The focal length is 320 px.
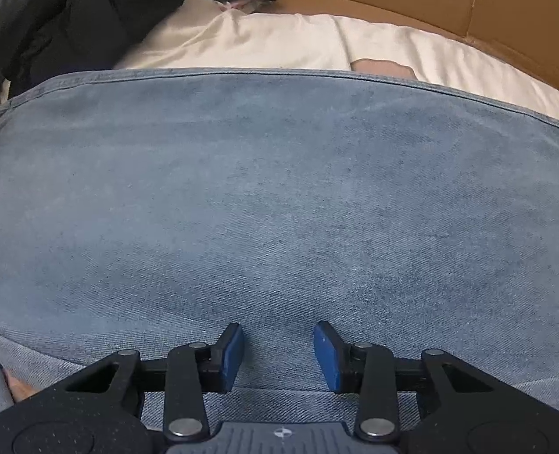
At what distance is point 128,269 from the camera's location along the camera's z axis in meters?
0.175

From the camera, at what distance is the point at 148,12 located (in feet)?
0.896

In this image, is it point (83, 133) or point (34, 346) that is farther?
point (83, 133)

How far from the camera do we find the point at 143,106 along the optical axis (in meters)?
0.250

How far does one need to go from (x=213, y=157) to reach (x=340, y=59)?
16.0 centimetres

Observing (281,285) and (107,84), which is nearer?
(281,285)

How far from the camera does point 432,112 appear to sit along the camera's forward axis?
21.9 cm

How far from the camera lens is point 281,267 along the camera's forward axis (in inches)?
6.68

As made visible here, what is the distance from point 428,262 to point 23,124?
40.0cm

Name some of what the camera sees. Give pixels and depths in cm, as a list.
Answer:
- cream-white sheet (288, 41): 30.1 cm

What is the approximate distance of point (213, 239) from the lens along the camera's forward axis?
182 millimetres

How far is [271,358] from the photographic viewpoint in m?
0.145

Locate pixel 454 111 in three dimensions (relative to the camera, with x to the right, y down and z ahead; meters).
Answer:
(0.136, -0.094, 0.220)

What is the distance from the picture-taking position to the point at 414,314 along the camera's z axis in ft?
0.494

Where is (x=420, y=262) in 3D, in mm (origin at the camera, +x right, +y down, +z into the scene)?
(76, 18, 164)

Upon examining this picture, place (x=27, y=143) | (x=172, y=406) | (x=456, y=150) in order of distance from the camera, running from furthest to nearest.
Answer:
1. (x=27, y=143)
2. (x=456, y=150)
3. (x=172, y=406)

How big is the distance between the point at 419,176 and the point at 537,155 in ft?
0.394

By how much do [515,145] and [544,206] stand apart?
57 mm
